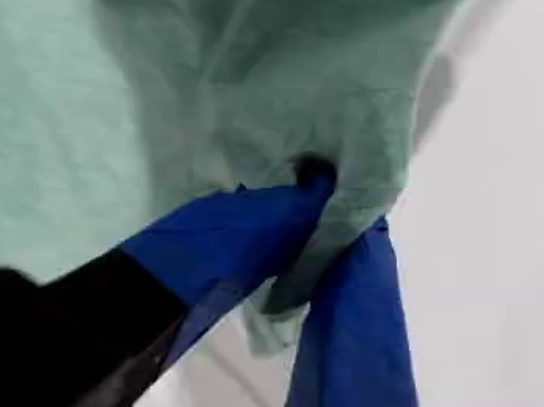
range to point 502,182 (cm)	24
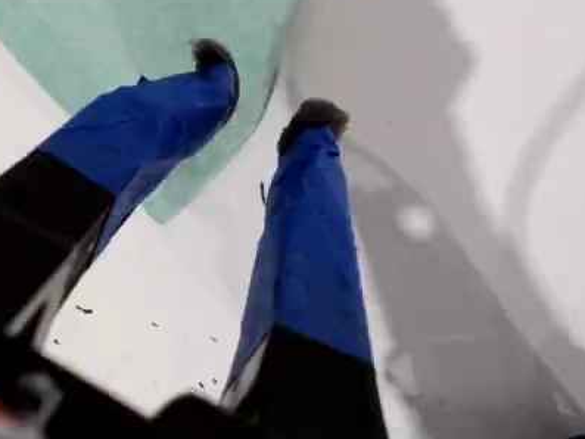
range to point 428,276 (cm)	30
